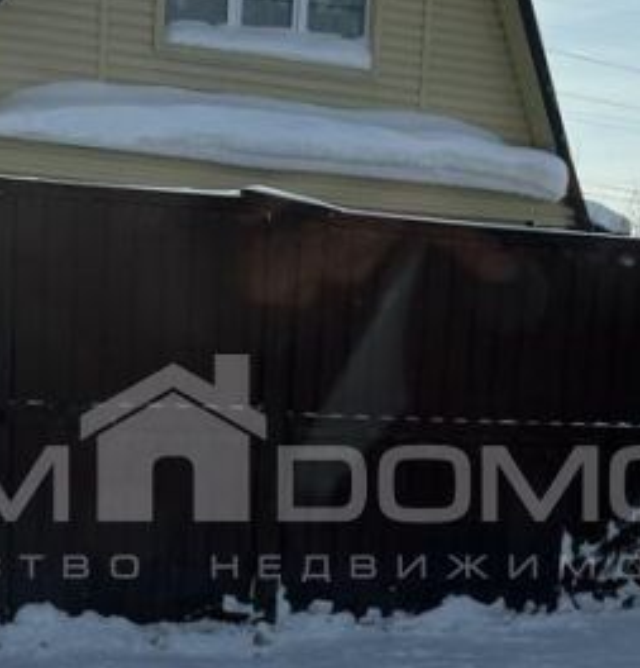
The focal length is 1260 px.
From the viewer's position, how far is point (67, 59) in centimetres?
1152

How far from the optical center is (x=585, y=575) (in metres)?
7.12

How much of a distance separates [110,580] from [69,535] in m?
0.31

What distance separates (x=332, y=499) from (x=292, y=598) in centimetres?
56

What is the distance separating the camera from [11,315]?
5.89 meters

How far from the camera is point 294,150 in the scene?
37.5ft

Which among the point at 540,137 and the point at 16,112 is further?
the point at 540,137

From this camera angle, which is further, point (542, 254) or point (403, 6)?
point (403, 6)

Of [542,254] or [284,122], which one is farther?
[284,122]

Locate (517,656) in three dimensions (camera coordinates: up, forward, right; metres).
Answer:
(-1.61, 6.19, 0.99)

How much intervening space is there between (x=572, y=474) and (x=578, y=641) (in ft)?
3.23

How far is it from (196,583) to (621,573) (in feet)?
8.40

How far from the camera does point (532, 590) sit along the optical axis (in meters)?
6.99

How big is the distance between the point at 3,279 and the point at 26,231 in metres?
0.25

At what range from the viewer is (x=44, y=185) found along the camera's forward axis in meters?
5.95

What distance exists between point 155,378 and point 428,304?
1552mm

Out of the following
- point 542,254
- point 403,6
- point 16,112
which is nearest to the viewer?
point 542,254

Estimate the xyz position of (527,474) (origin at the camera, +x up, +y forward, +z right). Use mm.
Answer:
(-782, 6967, 1147)

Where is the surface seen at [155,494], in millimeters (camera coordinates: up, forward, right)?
(-798, 6171, -818)

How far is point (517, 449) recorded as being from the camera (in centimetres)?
694

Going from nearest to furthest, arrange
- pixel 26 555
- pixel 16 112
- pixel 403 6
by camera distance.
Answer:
pixel 26 555
pixel 16 112
pixel 403 6

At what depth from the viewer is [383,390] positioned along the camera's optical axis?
261 inches

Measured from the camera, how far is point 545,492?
23.0 ft
